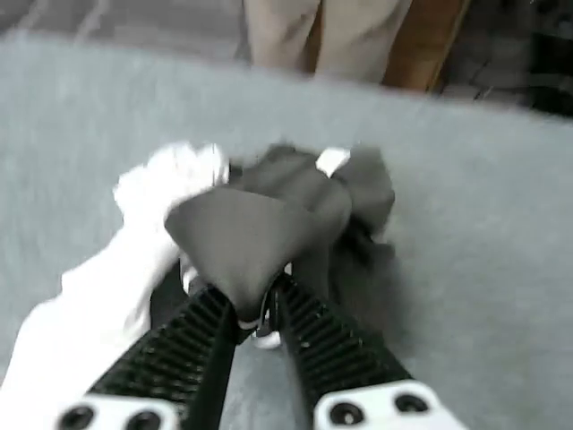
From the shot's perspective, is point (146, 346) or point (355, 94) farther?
point (355, 94)

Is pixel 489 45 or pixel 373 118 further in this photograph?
pixel 489 45

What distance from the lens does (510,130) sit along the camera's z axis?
37.8 cm

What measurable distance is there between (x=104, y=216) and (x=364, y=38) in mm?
539

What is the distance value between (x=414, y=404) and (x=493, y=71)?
149.9 cm

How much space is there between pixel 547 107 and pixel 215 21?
113.5cm

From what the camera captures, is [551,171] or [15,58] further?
[15,58]

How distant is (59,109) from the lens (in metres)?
0.469

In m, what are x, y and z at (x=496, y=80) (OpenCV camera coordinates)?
(0.700, -0.421, 1.306)

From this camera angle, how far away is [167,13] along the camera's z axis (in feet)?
5.065

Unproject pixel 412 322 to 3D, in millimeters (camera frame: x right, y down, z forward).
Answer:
(107, 87, 323)

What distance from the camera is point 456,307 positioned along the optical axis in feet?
1.064

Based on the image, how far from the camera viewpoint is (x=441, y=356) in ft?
1.021

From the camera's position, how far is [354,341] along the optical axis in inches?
3.75

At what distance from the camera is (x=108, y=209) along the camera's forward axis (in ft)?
1.325

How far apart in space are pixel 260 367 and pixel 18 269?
251 millimetres

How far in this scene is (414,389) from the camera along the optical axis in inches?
3.04
